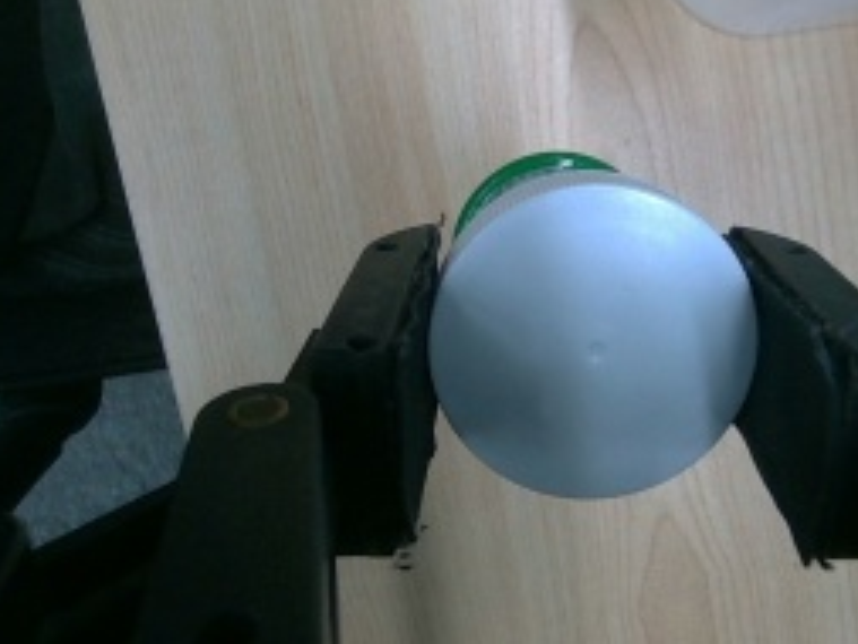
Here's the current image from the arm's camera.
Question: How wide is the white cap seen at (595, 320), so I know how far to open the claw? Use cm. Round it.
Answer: 4 centimetres

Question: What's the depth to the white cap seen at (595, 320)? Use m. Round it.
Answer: 0.08 metres

